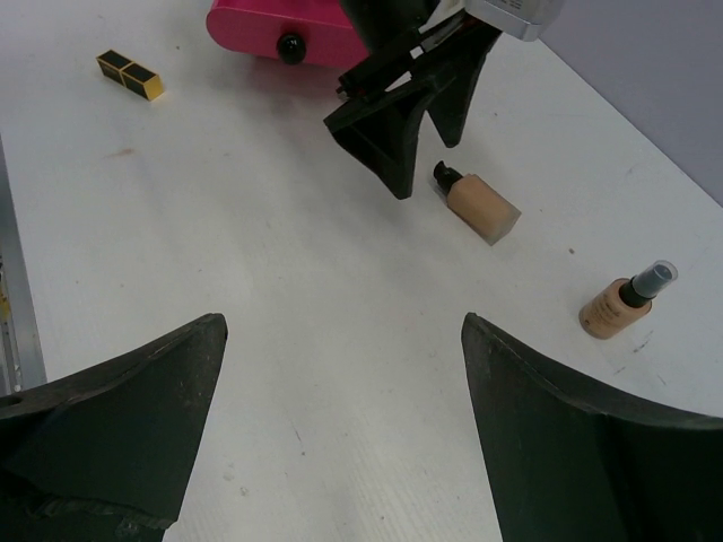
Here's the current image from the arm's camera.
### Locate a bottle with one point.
(623, 304)

